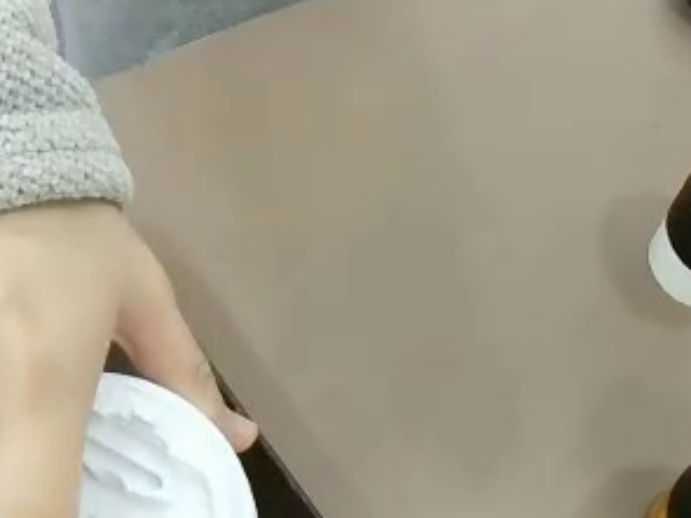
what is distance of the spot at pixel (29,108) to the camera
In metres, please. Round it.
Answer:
roughly 0.25 m
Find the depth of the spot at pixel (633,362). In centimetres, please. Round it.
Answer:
roughly 46 cm
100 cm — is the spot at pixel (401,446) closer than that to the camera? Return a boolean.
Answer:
true
